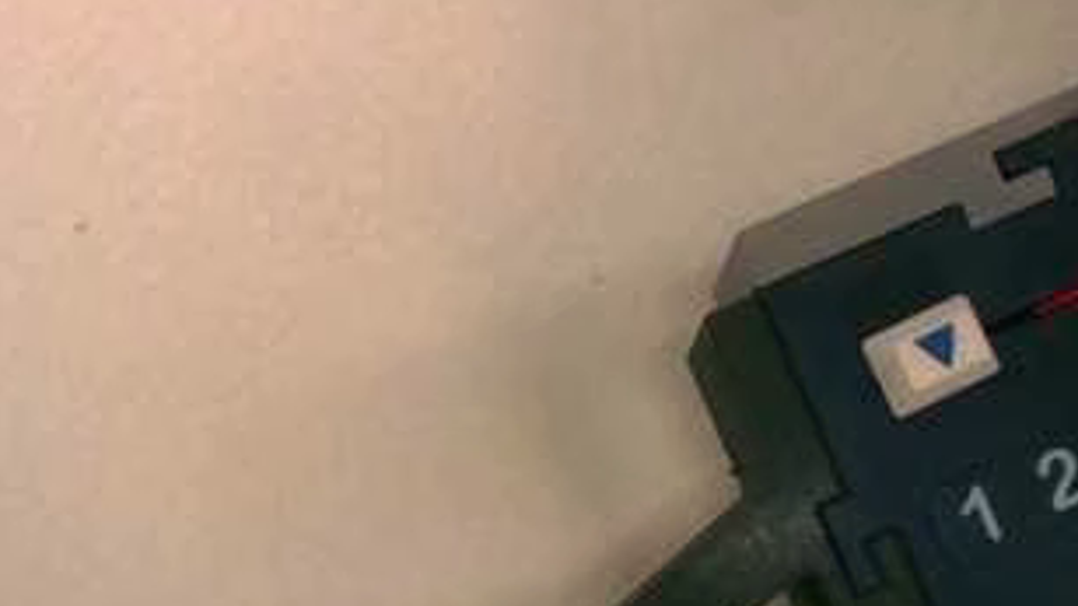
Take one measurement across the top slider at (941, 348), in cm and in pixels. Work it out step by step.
Physical span: about 2.1 cm
Endpoints: (871, 384), (981, 329)
Apparent span = sqrt((981 - 871)^2 + (384 - 329)^2) = 123 px
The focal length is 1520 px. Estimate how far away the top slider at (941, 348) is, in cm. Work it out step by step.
Distance from the camera = focal length * physical span / apparent span = 1520 * 2.1 / 123 = 26.0 cm
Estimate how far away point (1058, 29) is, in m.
0.344
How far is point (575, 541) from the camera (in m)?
0.341
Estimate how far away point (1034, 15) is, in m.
0.344
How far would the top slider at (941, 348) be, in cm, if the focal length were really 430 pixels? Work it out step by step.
Distance from the camera = focal length * physical span / apparent span = 430 * 2.1 / 123 = 7.3 cm
